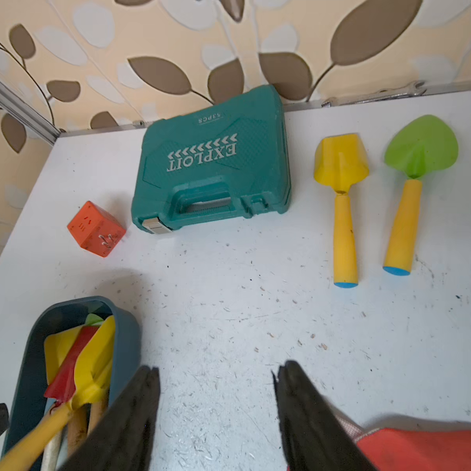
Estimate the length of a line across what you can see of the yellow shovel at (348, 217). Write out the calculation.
Actual size ≈ 18.5 cm
Edges: (335, 136), (358, 279)
Size in the image = sqrt((358 - 335)^2 + (279 - 136)^2) = 145 px
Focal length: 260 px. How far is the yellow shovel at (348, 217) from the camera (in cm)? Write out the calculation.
Distance = focal length * actual size / size in the image = 260 * 18.5 / 145 = 33.2 cm
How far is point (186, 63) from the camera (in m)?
0.443
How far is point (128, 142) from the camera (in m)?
0.570
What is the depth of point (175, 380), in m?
0.344
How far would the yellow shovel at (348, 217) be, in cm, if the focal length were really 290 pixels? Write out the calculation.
Distance = focal length * actual size / size in the image = 290 * 18.5 / 145 = 37.0 cm
